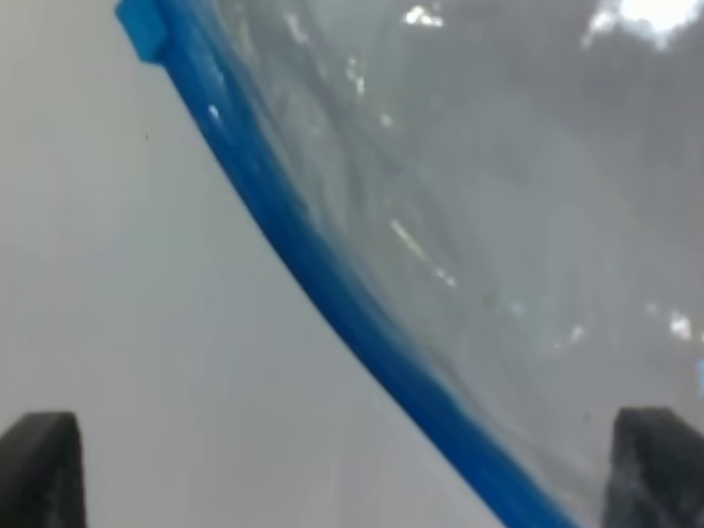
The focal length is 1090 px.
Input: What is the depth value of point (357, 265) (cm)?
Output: 21.1 cm from the camera.
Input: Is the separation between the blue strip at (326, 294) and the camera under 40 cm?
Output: Yes
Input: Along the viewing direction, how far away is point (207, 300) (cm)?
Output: 23.8 cm from the camera.
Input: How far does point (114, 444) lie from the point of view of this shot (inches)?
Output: That's 10.6 in.
